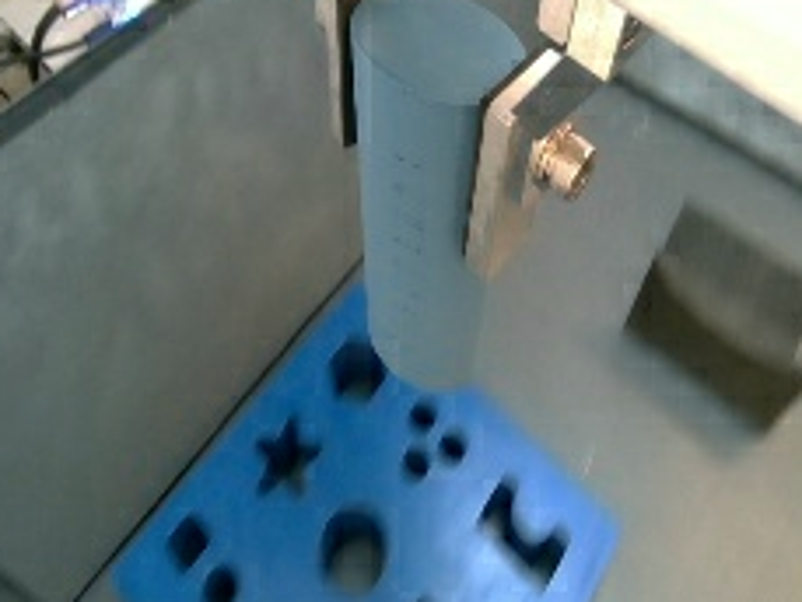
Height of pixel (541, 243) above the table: 0.0 centimeters.
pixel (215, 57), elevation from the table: 12.8 centimeters.
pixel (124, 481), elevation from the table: 1.7 centimeters.
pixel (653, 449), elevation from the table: 0.0 centimeters.
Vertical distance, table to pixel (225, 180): 8.2 centimeters.
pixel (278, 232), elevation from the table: 4.5 centimeters.
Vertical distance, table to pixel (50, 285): 9.9 centimeters.
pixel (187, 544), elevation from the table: 2.4 centimeters.
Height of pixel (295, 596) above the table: 4.4 centimeters.
